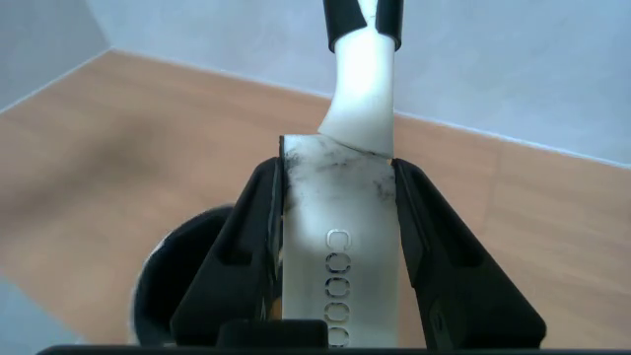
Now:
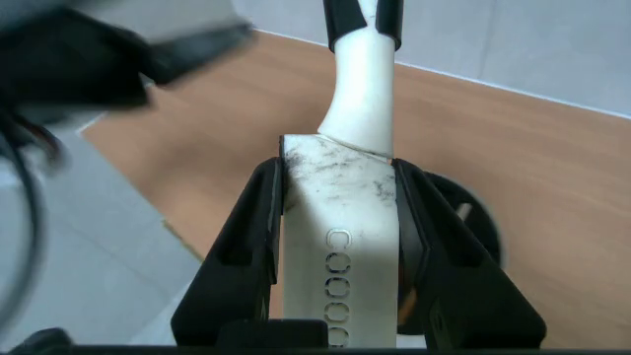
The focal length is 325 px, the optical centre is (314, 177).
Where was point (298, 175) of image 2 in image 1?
moved
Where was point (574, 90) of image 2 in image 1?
[415, 109]
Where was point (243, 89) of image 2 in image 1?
[109, 118]
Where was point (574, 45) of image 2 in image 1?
[408, 72]
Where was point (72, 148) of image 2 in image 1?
out of view
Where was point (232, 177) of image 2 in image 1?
[91, 220]
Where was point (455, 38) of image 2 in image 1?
[316, 64]
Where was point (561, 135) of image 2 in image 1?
[410, 149]
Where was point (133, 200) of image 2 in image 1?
out of view
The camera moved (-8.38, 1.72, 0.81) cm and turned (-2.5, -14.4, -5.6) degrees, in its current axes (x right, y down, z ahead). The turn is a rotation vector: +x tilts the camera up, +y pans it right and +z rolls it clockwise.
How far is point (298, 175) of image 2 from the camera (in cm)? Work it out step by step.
In image 1: it moved, so can't triangulate
Estimated depth ≈ 13.9 cm
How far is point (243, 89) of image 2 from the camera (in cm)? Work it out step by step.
In image 1: (109, 118)
Lens distortion: small
Without the rotation = (109, 118) rotated by (2.5, 14.4, 5.6) degrees = (214, 96)
Shift in x = 214 − 243 = -29 px
Pixels from centre = 214 − 314 = -100 px
Depth = (focal length × move right − pixels from centre × move ahead) ÷ shift = (325 × (-8.38) − (-100) × 0.81) ÷ (-29) = (-2723.5 − (-81)) ÷ (-29) = -2642.5 ÷ (-29) = 91.1 cm
